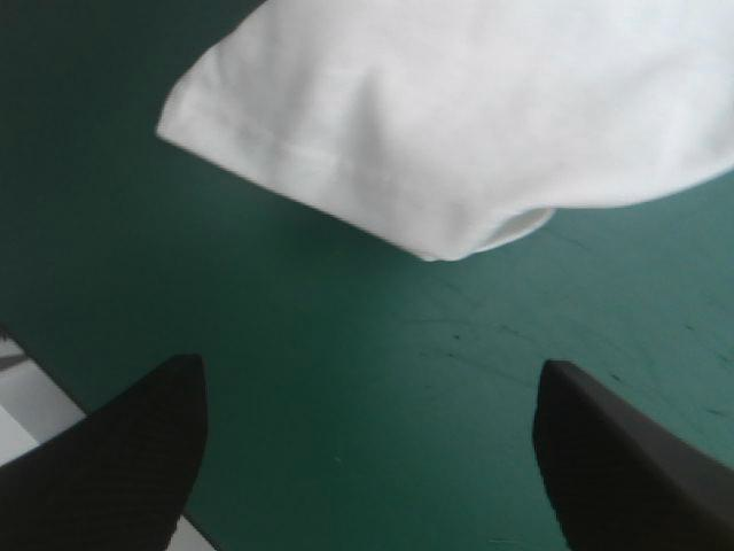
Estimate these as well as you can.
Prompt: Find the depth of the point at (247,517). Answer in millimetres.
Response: 249

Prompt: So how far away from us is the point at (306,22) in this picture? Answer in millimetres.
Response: 196

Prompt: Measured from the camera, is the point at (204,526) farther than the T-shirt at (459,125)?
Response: yes

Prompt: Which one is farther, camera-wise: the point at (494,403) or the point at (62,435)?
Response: point at (494,403)

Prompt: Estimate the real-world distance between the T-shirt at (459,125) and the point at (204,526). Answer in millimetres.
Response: 202

